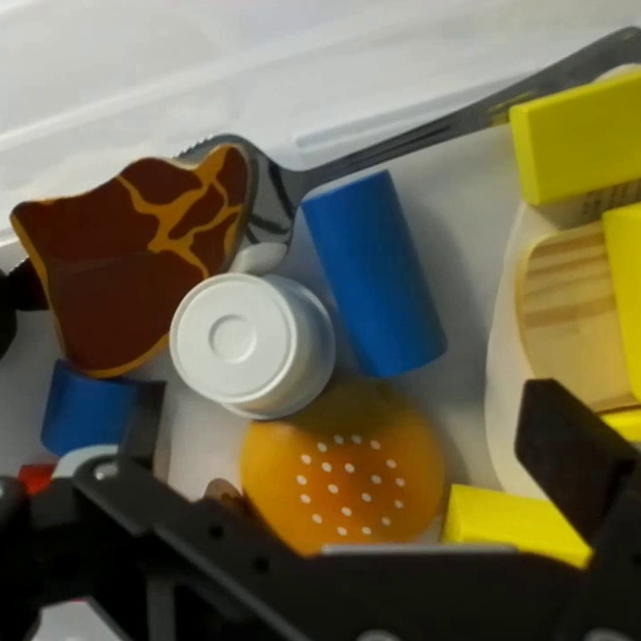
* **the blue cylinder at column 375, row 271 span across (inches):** 1.1
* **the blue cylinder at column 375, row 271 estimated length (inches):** 2.4
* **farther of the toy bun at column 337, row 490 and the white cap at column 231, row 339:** toy bun
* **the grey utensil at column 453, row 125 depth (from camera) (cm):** 21.1
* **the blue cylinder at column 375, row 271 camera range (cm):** 19.9
